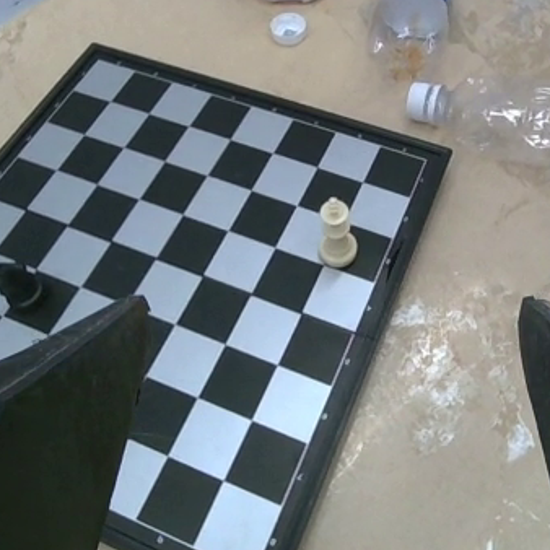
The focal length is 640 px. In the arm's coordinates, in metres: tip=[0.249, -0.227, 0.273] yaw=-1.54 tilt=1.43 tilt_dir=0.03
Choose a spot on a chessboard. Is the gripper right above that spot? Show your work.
Chessboard: pixel (158, 183)
Spot straight below the gripper: (360, 501)
Error right in the image ≈ -0.145 m
Error up in the image ≈ 0.207 m
Image right, in the arm's axes = (cos(yaw), sin(yaw)) = (cos(-1.54), sin(-1.54)) = (0.031, -1.000)
Image up, in the arm's axes = (-sin(yaw), cos(yaw)) = (1.000, 0.031)
Move = error right × image right + error up × image up = -0.145 × (0.031, -1.000) + 0.207 × (1.000, 0.031) = (0.203, 0.151) m
Goal = tip + move = (0.249, -0.227) + (0.203, 0.151) = (0.452, -0.076) m
Distance to move = √(0.203² + 0.151²) = 0.253 m
Lined up (within 0.02 m)? 0.253 ≥ 0.02, so no
